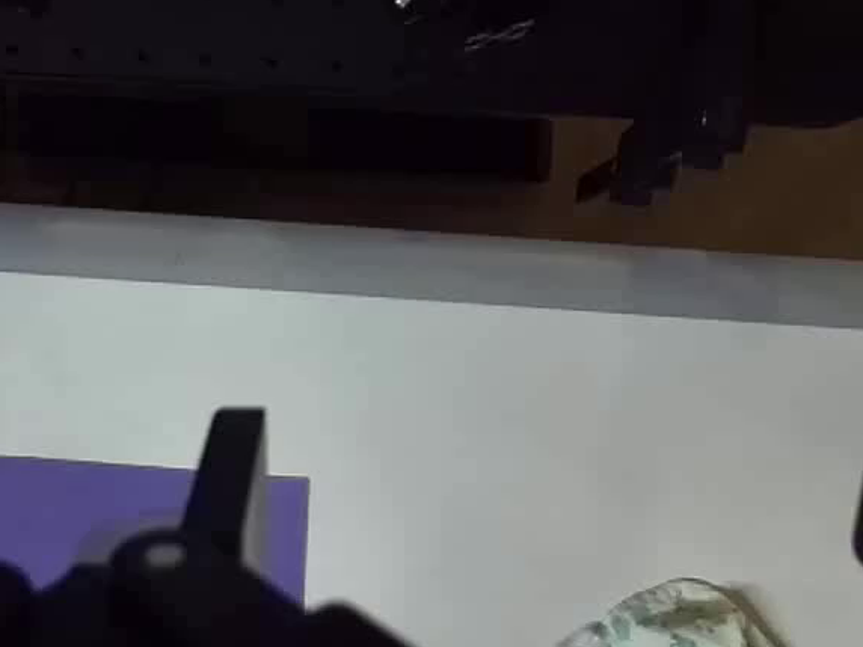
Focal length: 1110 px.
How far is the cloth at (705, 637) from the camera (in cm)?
56.5
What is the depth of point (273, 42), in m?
0.55
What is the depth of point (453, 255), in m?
0.57
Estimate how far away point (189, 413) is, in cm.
55.5
